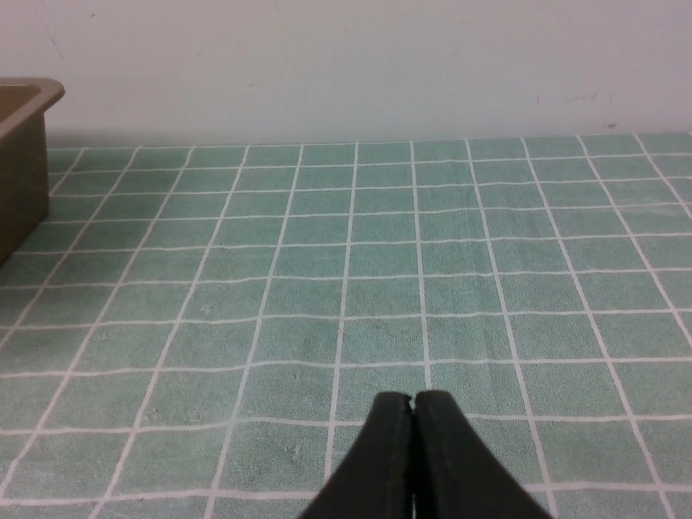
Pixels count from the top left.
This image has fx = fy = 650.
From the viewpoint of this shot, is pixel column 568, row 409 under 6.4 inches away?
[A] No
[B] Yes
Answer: A
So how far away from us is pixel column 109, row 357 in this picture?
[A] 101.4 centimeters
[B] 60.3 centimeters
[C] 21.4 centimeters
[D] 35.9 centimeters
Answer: D
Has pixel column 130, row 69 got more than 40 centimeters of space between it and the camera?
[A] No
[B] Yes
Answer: B
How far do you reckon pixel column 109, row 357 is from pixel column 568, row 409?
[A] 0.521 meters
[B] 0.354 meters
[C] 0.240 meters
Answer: C
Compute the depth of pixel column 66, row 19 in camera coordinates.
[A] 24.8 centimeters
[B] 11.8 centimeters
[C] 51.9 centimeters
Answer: C
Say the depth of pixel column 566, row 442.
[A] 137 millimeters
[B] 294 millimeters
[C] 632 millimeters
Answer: B
